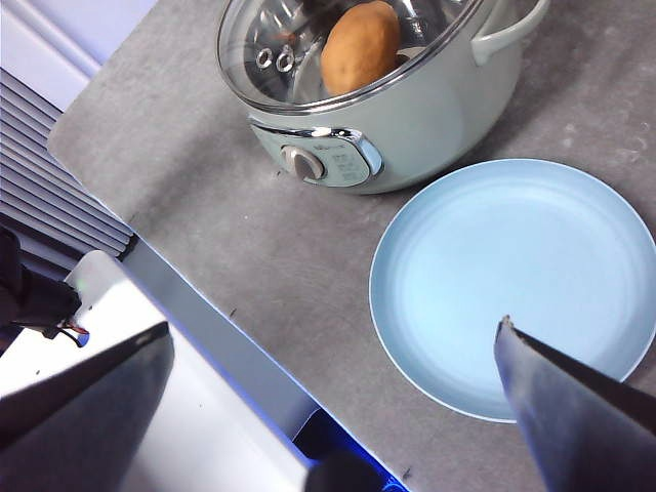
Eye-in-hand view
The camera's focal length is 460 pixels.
Tell me the distance from the viewpoint to the potato near x=359, y=46. Report lengths in meters.

0.385

What's the spatial distance between the point at x=349, y=249 and the potato near x=359, y=46 in meters?

0.175

Kindly provide the distance between the point at x=369, y=308 and the point at x=233, y=270. Report lengths in meters.

0.159

Looking from the camera, how much further away is the point at x=71, y=24 than the point at x=349, y=249 in meters?

0.808

How far apart, point to point, are the point at x=7, y=164 and the point at x=609, y=75 in meters?

1.468

For this photo, is the point at x=233, y=270 or the point at x=7, y=164 closer to the camera?

point at x=233, y=270

Depth of the point at x=369, y=308 from the viewer in meters?

0.395

distance from camera to the point at x=517, y=182 in meters?

0.374

